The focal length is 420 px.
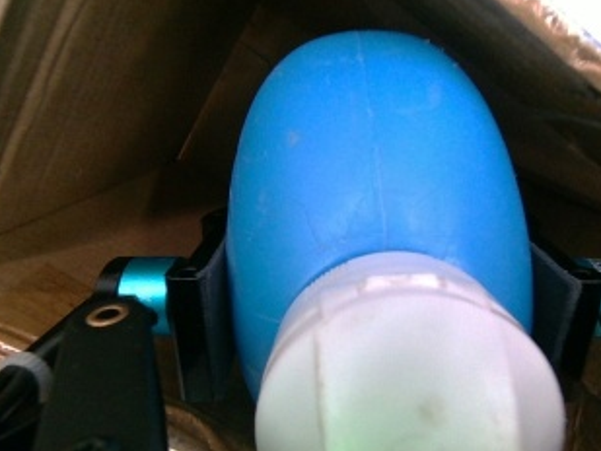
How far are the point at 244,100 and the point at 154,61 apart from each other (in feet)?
0.30

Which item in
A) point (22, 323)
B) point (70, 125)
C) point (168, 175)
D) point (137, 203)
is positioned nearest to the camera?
point (22, 323)

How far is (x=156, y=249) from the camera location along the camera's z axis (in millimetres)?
142

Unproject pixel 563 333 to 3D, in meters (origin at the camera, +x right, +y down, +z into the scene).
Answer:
(0.049, 0.020, 0.076)

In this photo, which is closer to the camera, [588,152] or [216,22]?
[588,152]

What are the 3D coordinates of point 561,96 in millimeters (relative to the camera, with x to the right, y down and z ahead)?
(47, -23, 72)

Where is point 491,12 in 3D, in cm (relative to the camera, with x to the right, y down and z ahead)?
(3.0, -3.4, 6.4)

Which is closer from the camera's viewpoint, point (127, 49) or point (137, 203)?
point (127, 49)

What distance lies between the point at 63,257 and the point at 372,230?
83mm

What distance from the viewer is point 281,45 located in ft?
0.69

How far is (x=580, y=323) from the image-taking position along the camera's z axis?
0.07m

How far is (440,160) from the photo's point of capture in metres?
0.07

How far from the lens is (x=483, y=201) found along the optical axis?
74 mm

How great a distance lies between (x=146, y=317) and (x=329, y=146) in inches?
1.66

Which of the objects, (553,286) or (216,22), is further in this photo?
(216,22)

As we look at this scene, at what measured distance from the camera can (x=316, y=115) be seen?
0.08 metres

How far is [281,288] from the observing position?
0.245 feet

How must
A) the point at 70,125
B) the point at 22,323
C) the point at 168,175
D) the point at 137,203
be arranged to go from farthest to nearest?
the point at 168,175, the point at 137,203, the point at 70,125, the point at 22,323

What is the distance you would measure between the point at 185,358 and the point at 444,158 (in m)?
0.06

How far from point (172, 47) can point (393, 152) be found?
0.10 m

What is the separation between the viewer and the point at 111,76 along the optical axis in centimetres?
10.9

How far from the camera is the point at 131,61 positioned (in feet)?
0.37

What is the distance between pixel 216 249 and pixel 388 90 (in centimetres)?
4.6
